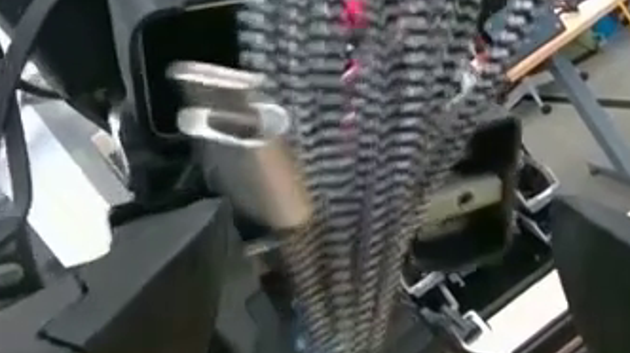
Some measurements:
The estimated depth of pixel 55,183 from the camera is 465 cm.
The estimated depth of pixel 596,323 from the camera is 9 cm.
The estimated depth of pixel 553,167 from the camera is 309 cm.
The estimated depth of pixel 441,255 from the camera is 21 cm.
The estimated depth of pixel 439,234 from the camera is 21 cm.
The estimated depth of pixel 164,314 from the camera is 8 cm.
